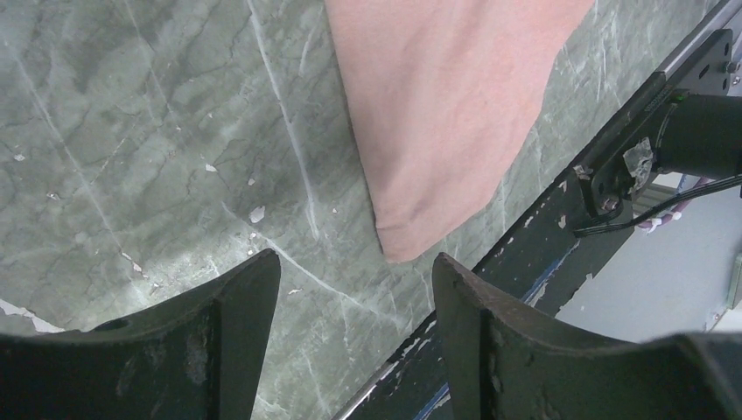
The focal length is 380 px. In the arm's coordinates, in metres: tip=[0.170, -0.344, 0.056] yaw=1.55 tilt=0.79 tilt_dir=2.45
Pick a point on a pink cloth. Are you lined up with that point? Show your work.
Pink cloth: at (446, 60)
Spot straight below the gripper: (310, 225)
Error right in the picture ≈ 0.075 m
Error up in the picture ≈ 0.079 m
Picture right, in the arm's axes = (cos(yaw), sin(yaw)) = (cos(1.55), sin(1.55)) = (0.021, 1.000)
Picture up, in the arm's axes = (-sin(yaw), cos(yaw)) = (-1.000, 0.021)
Move = error right · picture right + error up · picture up = 0.075 · (0.021, 1.000) + 0.079 · (-1.000, 0.021) = (-0.077, 0.077) m
Goal = tip + move = (0.170, -0.344) + (-0.077, 0.077) = (0.093, -0.267) m
Distance to move = √((-0.077)² + 0.077²) = 0.109 m
Lined up (within 0.02 m)? 0.109 ≥ 0.02, so no
